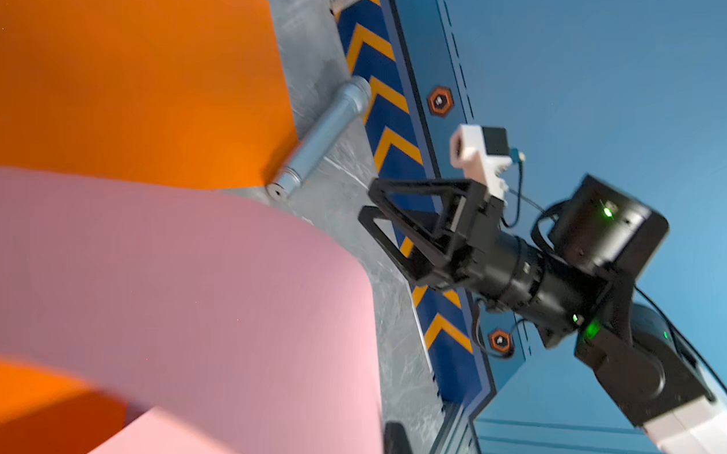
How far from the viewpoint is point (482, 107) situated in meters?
0.580

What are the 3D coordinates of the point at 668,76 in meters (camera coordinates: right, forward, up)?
(0.378, 0.455, 0.175)

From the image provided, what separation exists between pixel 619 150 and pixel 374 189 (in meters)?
0.393

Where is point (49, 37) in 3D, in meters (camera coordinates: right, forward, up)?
(-0.217, 0.281, 0.124)

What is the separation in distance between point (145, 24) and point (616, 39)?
1.736 feet

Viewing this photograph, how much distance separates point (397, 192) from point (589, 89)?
370 millimetres

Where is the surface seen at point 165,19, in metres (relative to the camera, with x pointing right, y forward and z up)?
(-0.175, 0.354, 0.173)

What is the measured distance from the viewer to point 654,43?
454mm

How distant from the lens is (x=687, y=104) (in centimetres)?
45.1

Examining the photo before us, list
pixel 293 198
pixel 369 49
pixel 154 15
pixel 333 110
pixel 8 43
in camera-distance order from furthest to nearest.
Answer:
pixel 369 49, pixel 333 110, pixel 293 198, pixel 154 15, pixel 8 43

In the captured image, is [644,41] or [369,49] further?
[369,49]

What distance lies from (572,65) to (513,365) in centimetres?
45.7

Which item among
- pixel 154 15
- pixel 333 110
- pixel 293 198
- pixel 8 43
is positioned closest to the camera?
pixel 8 43

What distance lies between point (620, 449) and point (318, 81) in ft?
2.317

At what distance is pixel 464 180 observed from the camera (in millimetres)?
303

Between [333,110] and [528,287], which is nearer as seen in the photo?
[528,287]

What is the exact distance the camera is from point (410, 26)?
0.607m

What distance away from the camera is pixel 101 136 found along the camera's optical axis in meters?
0.298

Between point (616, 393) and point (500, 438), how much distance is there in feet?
1.641

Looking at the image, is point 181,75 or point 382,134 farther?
point 382,134

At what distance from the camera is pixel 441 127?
0.621m

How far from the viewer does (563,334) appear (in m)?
0.325

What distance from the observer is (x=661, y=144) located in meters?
0.474
